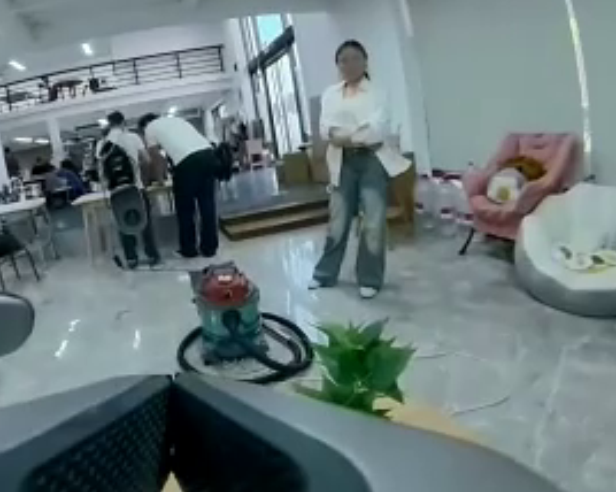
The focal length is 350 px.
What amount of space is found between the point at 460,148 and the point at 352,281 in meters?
1.852

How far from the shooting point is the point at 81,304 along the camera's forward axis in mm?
2363

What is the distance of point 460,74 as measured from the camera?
315.4 cm

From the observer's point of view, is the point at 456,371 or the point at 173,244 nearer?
the point at 456,371

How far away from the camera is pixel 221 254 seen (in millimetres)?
3352

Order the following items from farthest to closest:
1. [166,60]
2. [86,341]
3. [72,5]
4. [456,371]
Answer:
[166,60] → [72,5] → [86,341] → [456,371]

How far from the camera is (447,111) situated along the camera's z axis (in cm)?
343.6

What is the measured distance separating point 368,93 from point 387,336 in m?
1.423

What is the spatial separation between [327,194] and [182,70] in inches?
110.63

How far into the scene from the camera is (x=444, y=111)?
136.44 inches

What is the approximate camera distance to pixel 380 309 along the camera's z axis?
2.223 meters

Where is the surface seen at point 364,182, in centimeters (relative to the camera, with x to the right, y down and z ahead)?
(36.4, -39.2, 227.3)

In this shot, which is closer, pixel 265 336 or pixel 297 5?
pixel 265 336

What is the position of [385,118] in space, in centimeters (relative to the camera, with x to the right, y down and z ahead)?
(50.2, -76.4, 214.8)

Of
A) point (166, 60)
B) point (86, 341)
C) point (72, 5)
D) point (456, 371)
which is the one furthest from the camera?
point (166, 60)

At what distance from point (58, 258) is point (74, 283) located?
1084 mm

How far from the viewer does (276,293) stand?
99.32 inches

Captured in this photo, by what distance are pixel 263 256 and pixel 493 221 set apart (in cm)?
187.2

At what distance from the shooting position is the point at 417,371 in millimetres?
1658

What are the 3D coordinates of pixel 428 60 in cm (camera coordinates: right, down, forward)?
(133.3, -181.3, 341.7)

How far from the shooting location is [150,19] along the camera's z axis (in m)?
3.207

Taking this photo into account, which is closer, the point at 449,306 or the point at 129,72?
the point at 449,306

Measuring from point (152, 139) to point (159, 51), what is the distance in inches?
104.17
